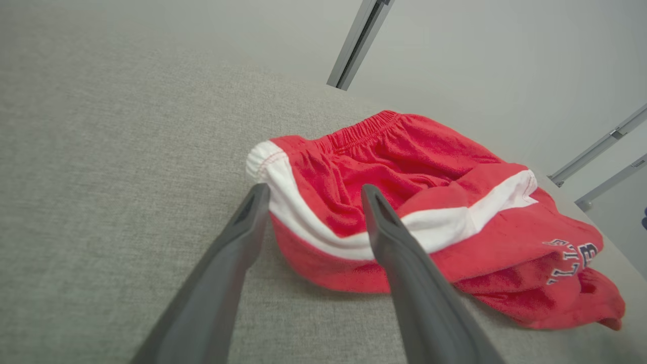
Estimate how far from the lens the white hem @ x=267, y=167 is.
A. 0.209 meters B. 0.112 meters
B
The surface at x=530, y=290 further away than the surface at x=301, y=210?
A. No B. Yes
B
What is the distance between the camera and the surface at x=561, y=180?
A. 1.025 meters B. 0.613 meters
A
